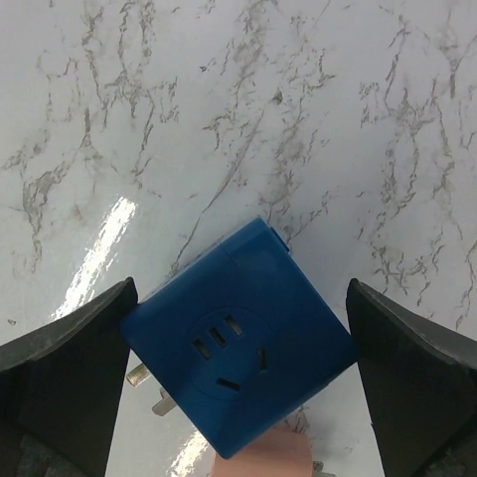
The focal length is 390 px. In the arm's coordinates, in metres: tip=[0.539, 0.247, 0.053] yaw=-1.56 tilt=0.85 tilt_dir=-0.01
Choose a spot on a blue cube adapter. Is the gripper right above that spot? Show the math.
Blue cube adapter: pixel (240, 339)
Going straight down, the gripper lands at: (242, 293)
Gap right in the image ~ -0.001 m
Gap up in the image ~ -0.012 m
Image right, in the arm's axes = (cos(yaw), sin(yaw)) = (cos(-1.56), sin(-1.56)) = (0.011, -1.000)
Image up, in the arm's axes = (-sin(yaw), cos(yaw)) = (1.000, 0.011)
Move = gap right * image right + gap up * image up = -0.001 * (0.011, -1.000) + (-0.012) * (1.000, 0.011) = (-0.012, 0.001) m
Goal = tip + move = (0.539, 0.247) + (-0.012, 0.001) = (0.527, 0.248) m
Distance to move = sqrt((-0.012)**2 + 0.001**2) = 0.012 m
Lined up (within 0.02 m)? 0.012 < 0.02, so yes
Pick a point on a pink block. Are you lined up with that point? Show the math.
Pink block: pixel (264, 460)
Going straight down, the gripper lands at: (242, 293)
Gap right in the image ~ 0.009 m
Gap up in the image ~ -0.080 m
Image right, in the arm's axes = (cos(yaw), sin(yaw)) = (cos(-1.56), sin(-1.56)) = (0.011, -1.000)
Image up, in the arm's axes = (-sin(yaw), cos(yaw)) = (1.000, 0.011)
Move = gap right * image right + gap up * image up = 0.009 * (0.011, -1.000) + (-0.080) * (1.000, 0.011) = (-0.080, -0.010) m
Goal = tip + move = (0.539, 0.247) + (-0.080, -0.010) = (0.459, 0.237) m
Distance to move = sqrt((-0.080)**2 + (-0.010)**2) = 0.081 m
Lined up (within 0.02 m)? 0.081 >= 0.02, so no
